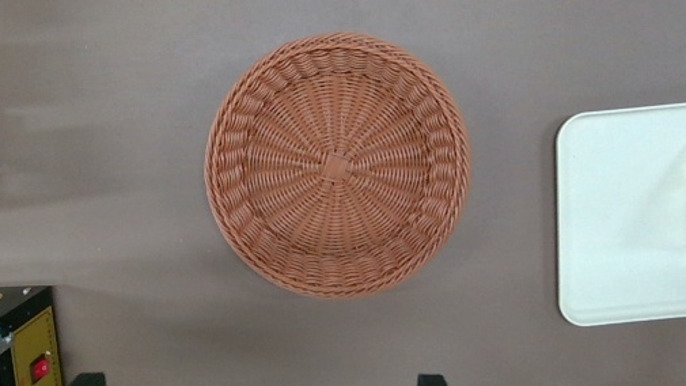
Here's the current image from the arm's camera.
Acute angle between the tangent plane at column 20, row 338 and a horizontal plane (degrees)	89
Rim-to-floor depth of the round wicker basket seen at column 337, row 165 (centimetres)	4.2
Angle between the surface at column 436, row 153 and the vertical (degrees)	41
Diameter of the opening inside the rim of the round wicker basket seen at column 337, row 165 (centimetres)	27.6
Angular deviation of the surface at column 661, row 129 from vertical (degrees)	90
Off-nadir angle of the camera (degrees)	8
